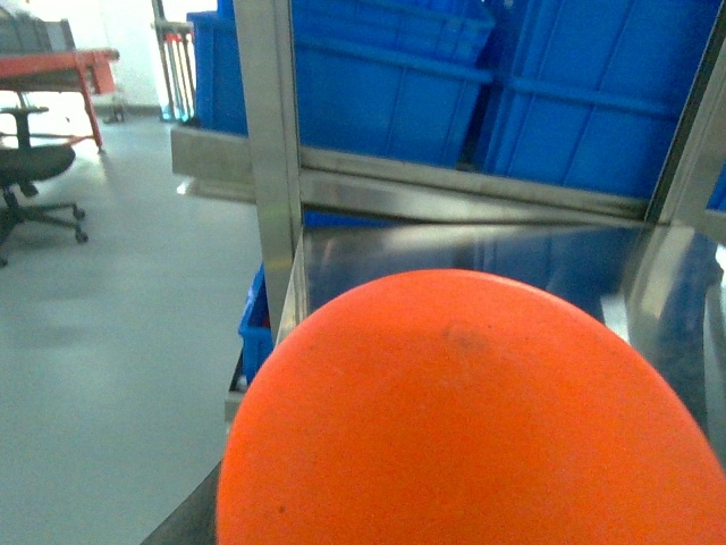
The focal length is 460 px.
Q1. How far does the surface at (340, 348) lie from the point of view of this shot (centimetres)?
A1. About 7.6 centimetres from the camera.

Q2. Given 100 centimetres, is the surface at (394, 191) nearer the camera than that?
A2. yes

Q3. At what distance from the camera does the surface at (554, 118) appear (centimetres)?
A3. Estimated at 71.7 centimetres.

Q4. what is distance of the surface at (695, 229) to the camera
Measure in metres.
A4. Roughly 0.793 metres.

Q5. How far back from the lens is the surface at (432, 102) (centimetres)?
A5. Approximately 75.0 centimetres.

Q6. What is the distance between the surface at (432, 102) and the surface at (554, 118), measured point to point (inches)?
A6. approx 7.6 inches

